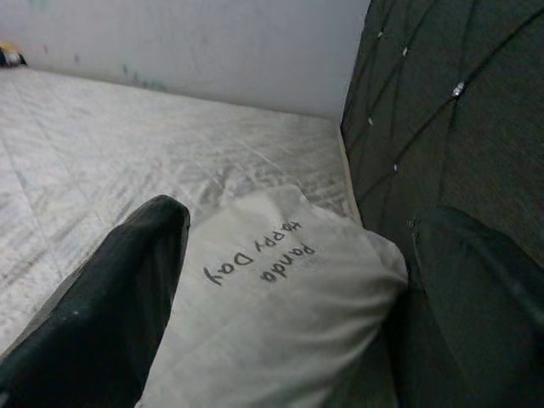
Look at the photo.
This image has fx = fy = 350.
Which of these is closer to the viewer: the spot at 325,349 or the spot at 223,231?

spot at 325,349

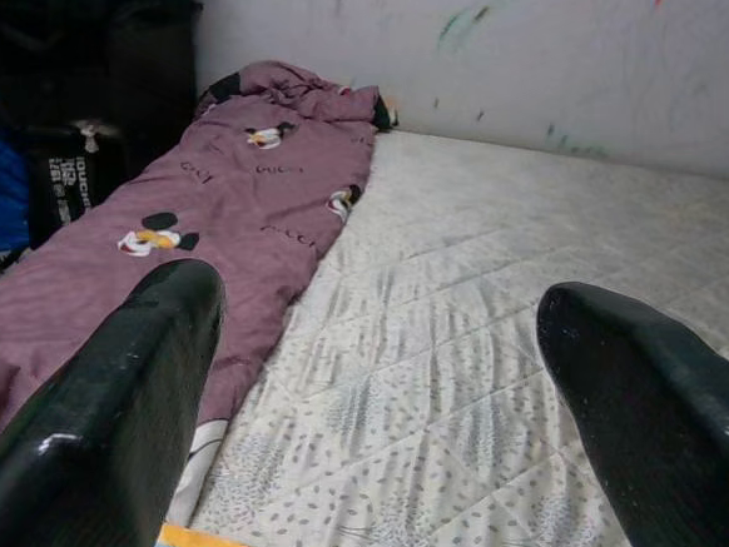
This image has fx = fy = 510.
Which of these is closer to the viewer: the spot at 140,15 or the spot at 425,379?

spot at 425,379

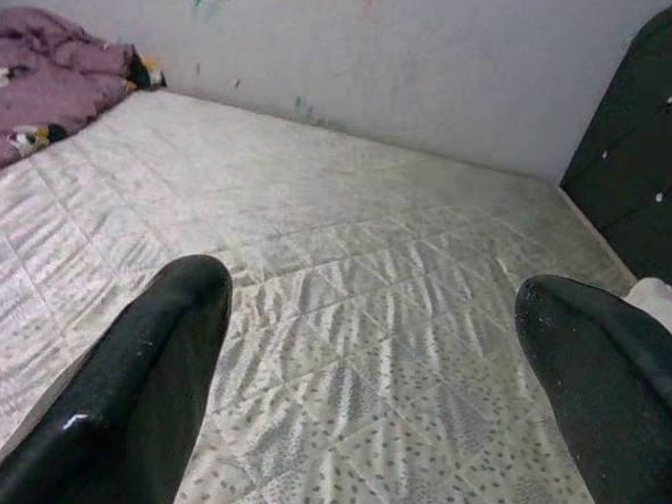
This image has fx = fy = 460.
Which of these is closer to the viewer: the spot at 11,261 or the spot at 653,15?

spot at 11,261

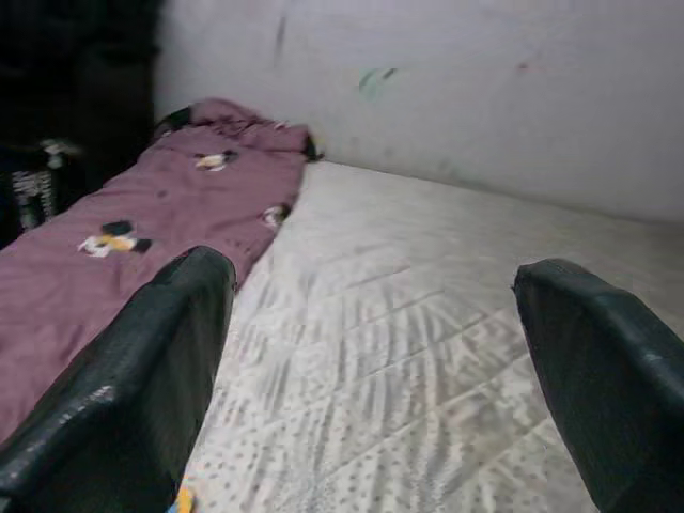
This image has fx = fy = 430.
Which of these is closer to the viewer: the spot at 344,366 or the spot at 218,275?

spot at 218,275

